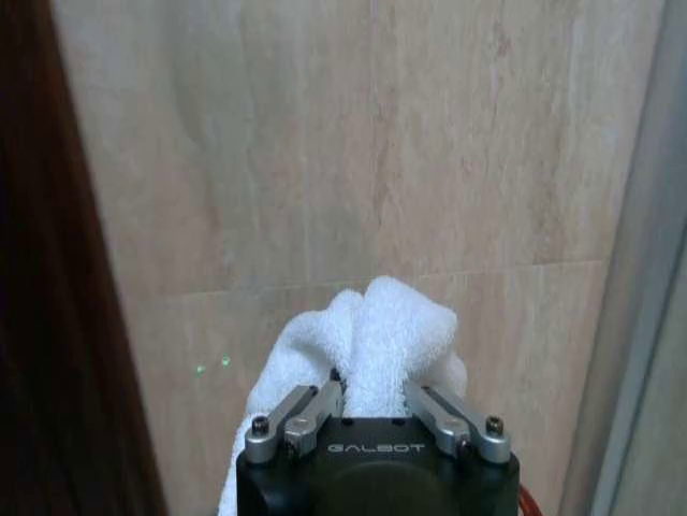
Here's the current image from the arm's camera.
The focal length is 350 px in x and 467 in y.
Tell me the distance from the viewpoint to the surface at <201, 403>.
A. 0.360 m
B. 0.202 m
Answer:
A.
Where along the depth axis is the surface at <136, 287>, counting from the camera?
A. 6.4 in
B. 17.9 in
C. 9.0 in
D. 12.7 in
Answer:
D.
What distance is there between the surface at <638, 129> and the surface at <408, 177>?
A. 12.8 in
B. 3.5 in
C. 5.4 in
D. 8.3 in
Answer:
D.
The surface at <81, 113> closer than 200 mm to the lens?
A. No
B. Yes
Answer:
A.
